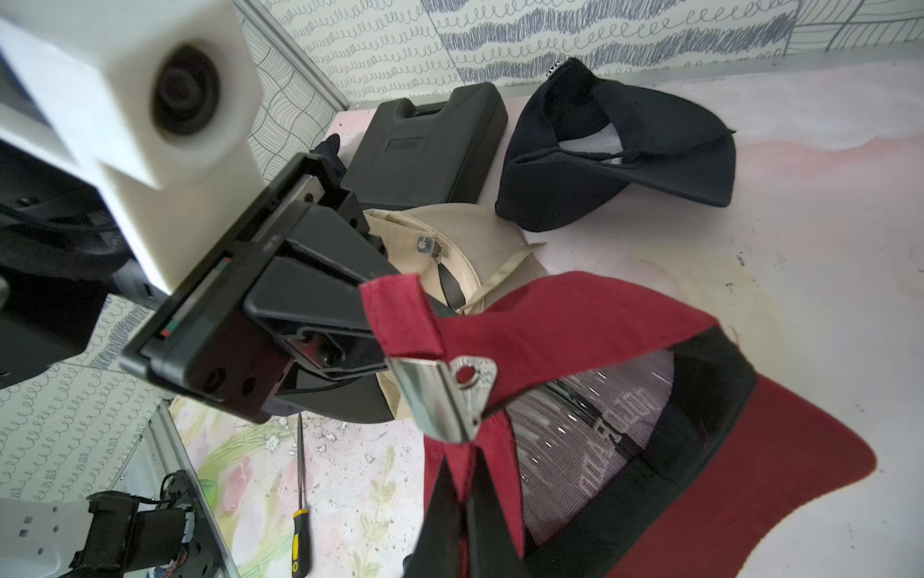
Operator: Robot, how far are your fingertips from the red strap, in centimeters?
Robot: 5.0
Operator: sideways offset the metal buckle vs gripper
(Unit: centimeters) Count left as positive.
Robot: 0.4
